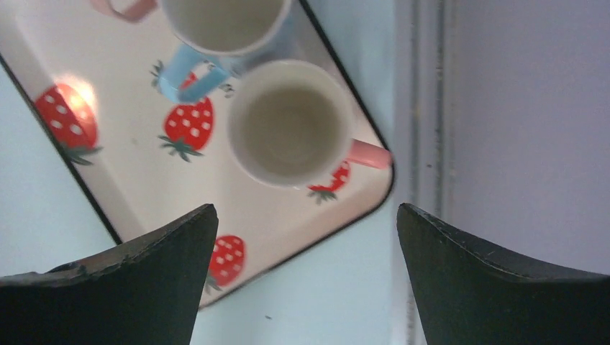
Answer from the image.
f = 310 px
Checking: how far is the tray at column 137, row 180 from my camera right now (mm)?

about 298 mm

Camera distance of the surface at column 470, row 172 (mm)?

about 313 mm

From where this photo was taken, how far away is the surface at column 17, row 25 (mm)?

about 284 mm

